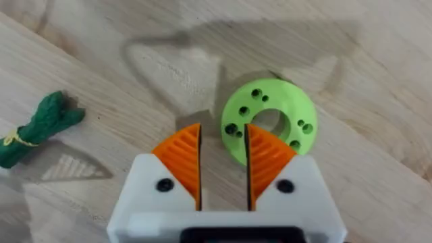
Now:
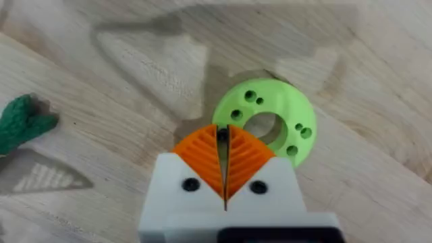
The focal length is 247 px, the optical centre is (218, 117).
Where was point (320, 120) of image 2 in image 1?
[321, 118]
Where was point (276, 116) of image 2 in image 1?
[280, 112]
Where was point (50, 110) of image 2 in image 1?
[78, 105]
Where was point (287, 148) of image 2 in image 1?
[291, 143]
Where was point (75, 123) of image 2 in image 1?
[99, 118]
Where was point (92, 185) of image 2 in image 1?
[111, 176]
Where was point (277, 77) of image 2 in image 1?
[281, 78]
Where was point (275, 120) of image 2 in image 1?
[279, 116]
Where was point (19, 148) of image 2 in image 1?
[49, 139]
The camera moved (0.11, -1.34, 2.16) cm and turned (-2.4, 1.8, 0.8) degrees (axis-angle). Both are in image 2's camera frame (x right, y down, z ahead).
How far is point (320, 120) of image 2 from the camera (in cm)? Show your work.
In image 1: (321, 118)
Lens distortion: small
Without the rotation = (321, 118) rotated by (2.4, -1.8, -0.8) degrees = (312, 106)
Disparity in y = 106 - 120 = -14 px
Pixels from centre = 106 - 117 = -11 px
Depth = (focal length · move down - pixels from centre · move ahead) / disparity = (247 · (-1.34) - (-11) · 2.16) / (-14) = (-330.98 - (-23.76)) / (-14) = -307.22 / (-14) = 21.9 cm
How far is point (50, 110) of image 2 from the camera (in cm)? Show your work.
In image 1: (78, 105)
Lens distortion: small
Without the rotation = (78, 105) rotated by (2.4, -1.8, -0.8) degrees = (67, 96)
Disparity in x = 67 - 50 = 17 px
Pixels from centre = 67 - 218 = -151 px
Depth = (focal length · move right - pixels from centre · move ahead) / disparity = (247 · 0.11 - (-151) · 2.16) / 17 = (27.17 - (-326.16)) / 17 = 353.33 / 17 = 20.8 cm
